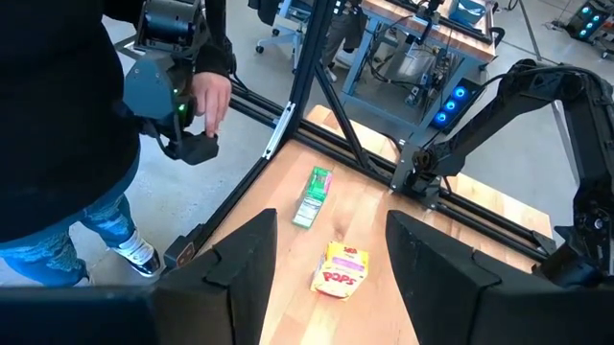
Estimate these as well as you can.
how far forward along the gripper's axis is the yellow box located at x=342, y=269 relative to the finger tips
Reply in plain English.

Along the tool axis, the yellow box located at x=342, y=269 sits beyond the tool tip by 327 millimetres.

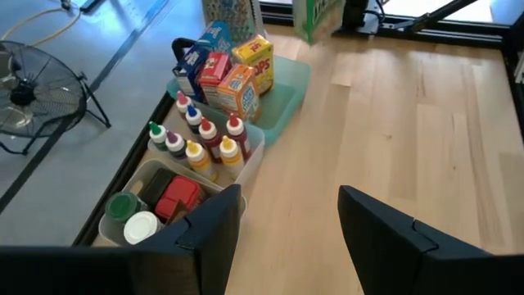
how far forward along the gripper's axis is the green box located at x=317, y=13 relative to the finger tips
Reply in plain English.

Along the tool axis, the green box located at x=317, y=13 sits beyond the tool tip by 352 millimetres.

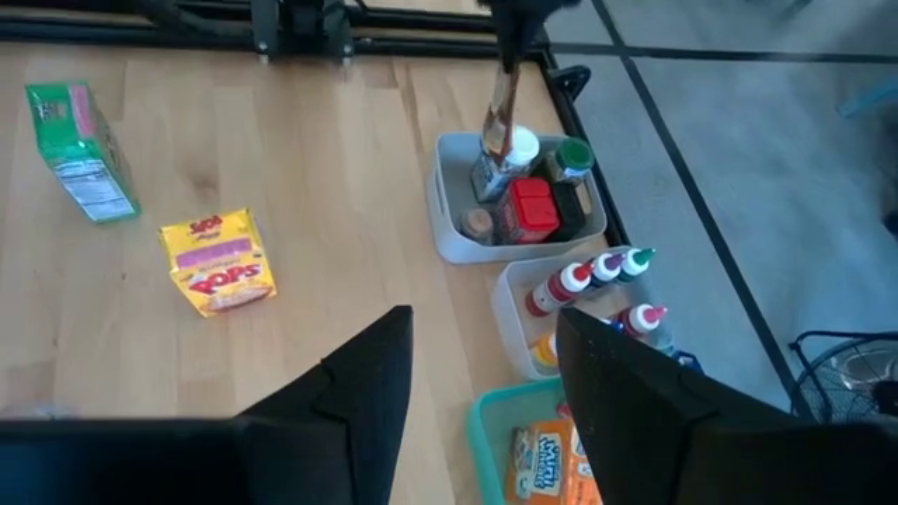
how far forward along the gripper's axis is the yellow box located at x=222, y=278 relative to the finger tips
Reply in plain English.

Along the tool axis, the yellow box located at x=222, y=278 sits beyond the tool tip by 259 millimetres.

